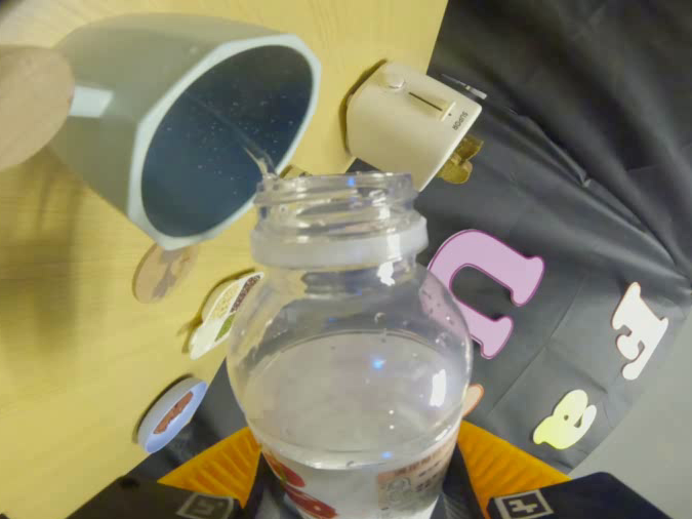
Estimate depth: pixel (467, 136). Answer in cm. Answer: 46.8cm.
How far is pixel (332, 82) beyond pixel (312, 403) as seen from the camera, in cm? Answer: 27.2cm.
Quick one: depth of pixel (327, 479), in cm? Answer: 7.4cm.
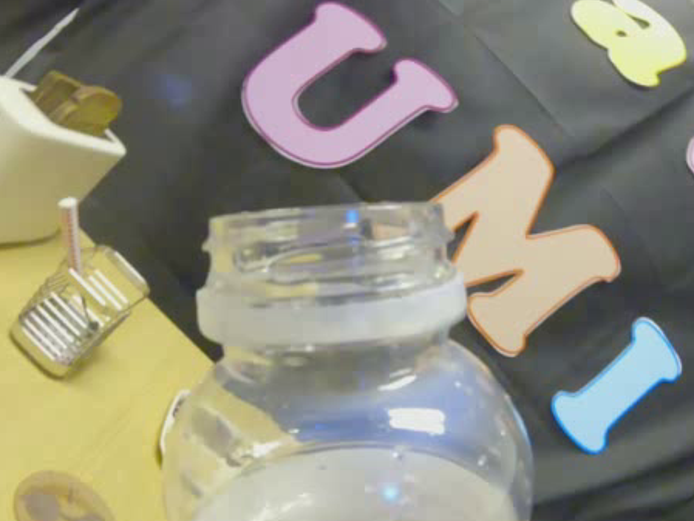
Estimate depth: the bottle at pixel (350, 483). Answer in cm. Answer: 6.8cm.
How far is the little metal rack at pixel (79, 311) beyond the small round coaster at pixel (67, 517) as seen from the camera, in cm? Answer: 13.5cm.
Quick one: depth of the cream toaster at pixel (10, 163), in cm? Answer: 38.0cm.
